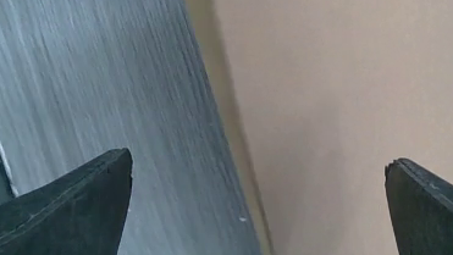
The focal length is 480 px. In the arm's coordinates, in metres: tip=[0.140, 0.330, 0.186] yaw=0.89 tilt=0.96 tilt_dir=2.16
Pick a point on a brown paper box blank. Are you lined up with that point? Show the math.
Brown paper box blank: pixel (332, 38)
Spot straight below the gripper: (240, 159)
Offset right in the image ≈ 0.043 m
Offset up in the image ≈ 0.046 m
Image right, in the arm's axes = (cos(yaw), sin(yaw)) = (cos(0.89), sin(0.89)) = (0.629, 0.777)
Image up, in the arm's axes = (-sin(yaw), cos(yaw)) = (-0.777, 0.629)
Move = offset right × image right + offset up × image up = 0.043 × (0.629, 0.777) + 0.046 × (-0.777, 0.629) = (-0.009, 0.062) m
Target = tip + move = (0.140, 0.330) + (-0.009, 0.062) = (0.131, 0.392) m
Length of the move = √((-0.009)² + 0.062²) = 0.063 m
Lined up (within 0.02 m)? 0.063 ≥ 0.02, so no
